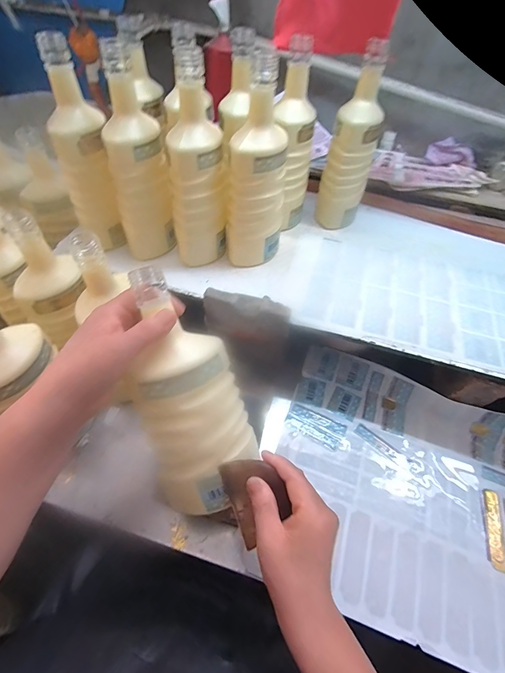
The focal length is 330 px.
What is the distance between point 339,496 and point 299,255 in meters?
0.37

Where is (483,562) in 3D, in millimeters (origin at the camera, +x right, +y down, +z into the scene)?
(281, 274, 406)

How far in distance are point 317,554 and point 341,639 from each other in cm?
6.4

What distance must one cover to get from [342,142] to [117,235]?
0.38m

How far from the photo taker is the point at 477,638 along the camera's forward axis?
36.4cm

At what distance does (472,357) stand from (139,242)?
0.50 metres

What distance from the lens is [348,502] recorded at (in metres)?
0.44

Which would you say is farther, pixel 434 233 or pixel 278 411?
pixel 434 233

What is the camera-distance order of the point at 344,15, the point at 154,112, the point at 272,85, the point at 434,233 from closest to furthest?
the point at 272,85 < the point at 344,15 < the point at 154,112 < the point at 434,233

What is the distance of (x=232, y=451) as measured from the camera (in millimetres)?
337

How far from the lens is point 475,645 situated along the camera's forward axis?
0.36 m

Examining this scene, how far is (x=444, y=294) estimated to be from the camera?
50.4 cm

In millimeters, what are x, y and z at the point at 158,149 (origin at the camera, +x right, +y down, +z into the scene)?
(-126, -248, 445)

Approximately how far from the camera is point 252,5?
0.73 metres

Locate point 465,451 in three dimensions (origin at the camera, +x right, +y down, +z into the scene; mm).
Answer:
(314, 170, 492)

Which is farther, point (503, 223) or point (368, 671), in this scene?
point (503, 223)

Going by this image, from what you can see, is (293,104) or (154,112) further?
(154,112)

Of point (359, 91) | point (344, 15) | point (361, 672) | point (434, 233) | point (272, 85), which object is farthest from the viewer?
point (434, 233)

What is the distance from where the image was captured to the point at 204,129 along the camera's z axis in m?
0.41

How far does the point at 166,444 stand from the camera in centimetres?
32.0

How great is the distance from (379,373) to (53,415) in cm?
45.3

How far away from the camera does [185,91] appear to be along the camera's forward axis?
0.39 metres

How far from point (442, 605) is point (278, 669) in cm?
19.9
